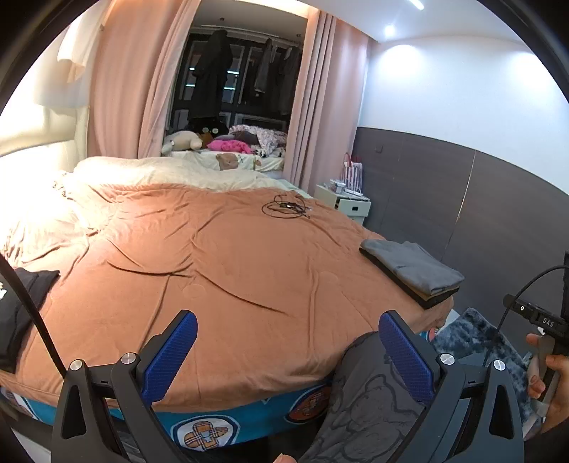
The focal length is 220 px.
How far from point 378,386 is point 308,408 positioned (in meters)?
0.269

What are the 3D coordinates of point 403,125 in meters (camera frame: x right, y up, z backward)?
(1.048, 1.087, -1.521)

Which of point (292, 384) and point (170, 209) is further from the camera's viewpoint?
point (170, 209)

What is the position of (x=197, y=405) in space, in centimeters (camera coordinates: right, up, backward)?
(-14.1, -25.0, -25.7)

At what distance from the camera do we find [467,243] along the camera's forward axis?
3.790 feet

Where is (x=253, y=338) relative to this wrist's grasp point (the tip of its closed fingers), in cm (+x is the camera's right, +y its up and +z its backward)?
(-6.0, -13.3, -24.4)

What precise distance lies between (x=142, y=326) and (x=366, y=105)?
8.195 ft

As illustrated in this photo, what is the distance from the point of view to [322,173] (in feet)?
6.528

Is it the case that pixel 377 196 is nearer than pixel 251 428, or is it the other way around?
pixel 251 428

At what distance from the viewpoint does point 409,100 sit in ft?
4.576

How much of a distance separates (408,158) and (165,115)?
201.2cm

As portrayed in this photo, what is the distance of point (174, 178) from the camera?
103.9 cm

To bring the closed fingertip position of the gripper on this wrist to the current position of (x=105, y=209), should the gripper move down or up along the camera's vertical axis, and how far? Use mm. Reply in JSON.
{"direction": "up", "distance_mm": 213}

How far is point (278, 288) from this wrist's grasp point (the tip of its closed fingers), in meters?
0.404

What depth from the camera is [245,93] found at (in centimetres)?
213.7

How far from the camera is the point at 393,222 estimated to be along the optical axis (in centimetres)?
177.7

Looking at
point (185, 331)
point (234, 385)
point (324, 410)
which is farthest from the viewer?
point (324, 410)

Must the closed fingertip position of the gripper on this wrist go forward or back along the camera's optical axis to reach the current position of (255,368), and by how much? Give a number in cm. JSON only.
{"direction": "forward", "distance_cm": 18.5}

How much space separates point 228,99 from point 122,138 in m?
1.439

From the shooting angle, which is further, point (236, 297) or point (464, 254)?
point (464, 254)

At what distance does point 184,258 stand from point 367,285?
20.84 inches

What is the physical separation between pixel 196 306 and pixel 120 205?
0.804 meters

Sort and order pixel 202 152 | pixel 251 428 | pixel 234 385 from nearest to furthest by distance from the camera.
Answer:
pixel 234 385 < pixel 251 428 < pixel 202 152

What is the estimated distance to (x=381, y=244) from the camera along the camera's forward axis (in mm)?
767

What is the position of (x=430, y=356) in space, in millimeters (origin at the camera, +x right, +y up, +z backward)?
(60, -45, -68)

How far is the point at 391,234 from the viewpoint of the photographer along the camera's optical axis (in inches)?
70.78

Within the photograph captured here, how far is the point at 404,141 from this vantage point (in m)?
1.546
